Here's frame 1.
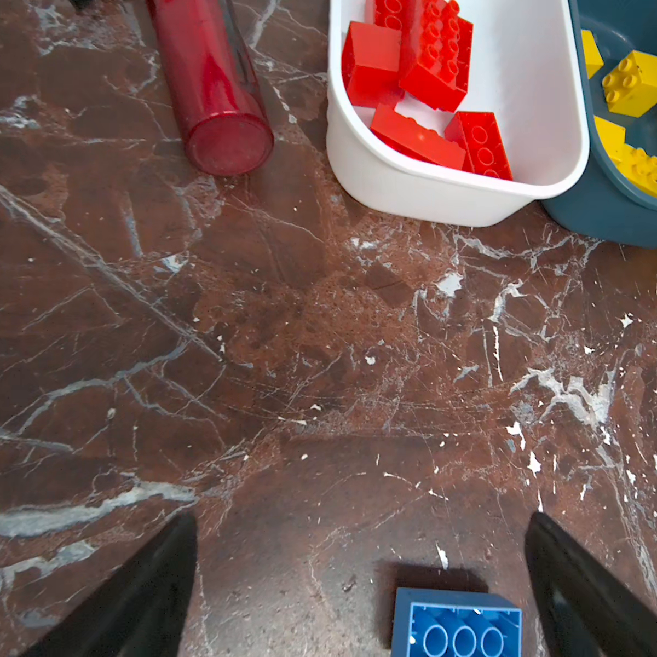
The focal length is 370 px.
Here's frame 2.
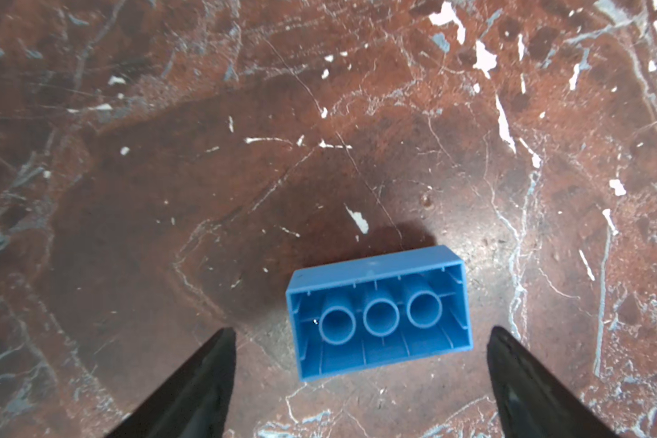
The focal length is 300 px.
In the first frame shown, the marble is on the left.
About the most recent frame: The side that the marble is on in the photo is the left.
